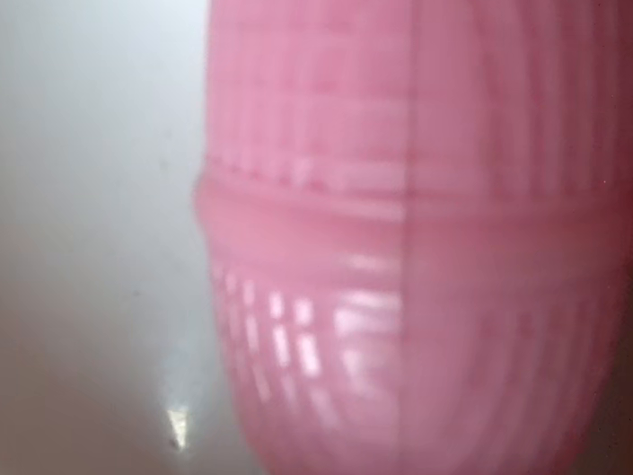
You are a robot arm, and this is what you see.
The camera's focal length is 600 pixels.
Q1. Camera distance of the spot at pixel (136, 181)? No need to be exact.
A1. 4 in

Q2. Camera distance of the spot at pixel (125, 176)? No need to be exact.
A2. 4 in

Q3. Camera distance of the spot at pixel (87, 225)? No need to be exact.
A3. 4 in

Q4. Camera distance of the spot at pixel (46, 273)? No need to be exact.
A4. 4 in

Q5. Camera distance of the spot at pixel (110, 313)? No need to be exact.
A5. 4 in

